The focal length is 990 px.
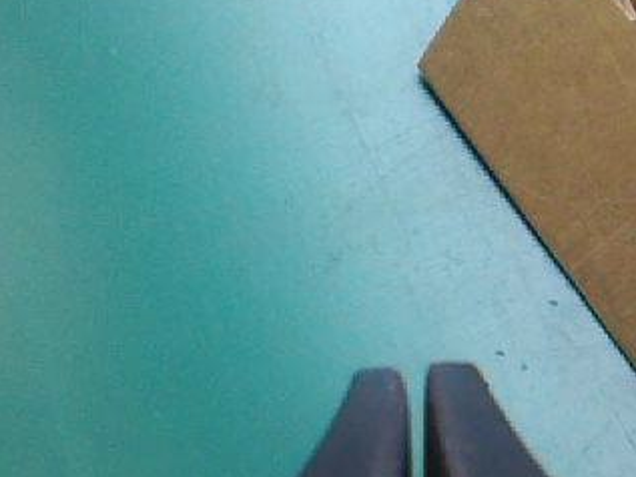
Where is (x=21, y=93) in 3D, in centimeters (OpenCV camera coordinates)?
(-13.2, -6.6, 45.6)

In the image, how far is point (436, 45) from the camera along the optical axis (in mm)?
411

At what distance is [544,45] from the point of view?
36.1 centimetres

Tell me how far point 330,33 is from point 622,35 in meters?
0.152

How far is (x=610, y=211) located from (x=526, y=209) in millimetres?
44

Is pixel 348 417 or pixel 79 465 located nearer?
pixel 348 417

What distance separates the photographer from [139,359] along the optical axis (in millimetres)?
417

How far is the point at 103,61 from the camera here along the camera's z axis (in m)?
0.455

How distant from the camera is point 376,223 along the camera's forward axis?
418 millimetres

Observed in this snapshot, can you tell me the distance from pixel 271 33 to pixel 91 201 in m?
0.108

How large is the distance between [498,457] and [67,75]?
396 mm

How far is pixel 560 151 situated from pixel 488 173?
4.8 cm

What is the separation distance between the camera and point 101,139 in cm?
44.5

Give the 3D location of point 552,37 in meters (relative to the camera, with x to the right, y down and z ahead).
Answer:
(0.086, -0.074, 0.356)

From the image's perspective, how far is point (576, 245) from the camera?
387mm

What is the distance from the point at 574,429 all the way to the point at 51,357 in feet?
0.699

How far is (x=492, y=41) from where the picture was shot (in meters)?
0.382

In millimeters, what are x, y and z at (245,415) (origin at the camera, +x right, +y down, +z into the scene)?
(-28, 70, 405)

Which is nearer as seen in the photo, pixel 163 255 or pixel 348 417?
pixel 348 417

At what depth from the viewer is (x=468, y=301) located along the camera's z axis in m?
0.404
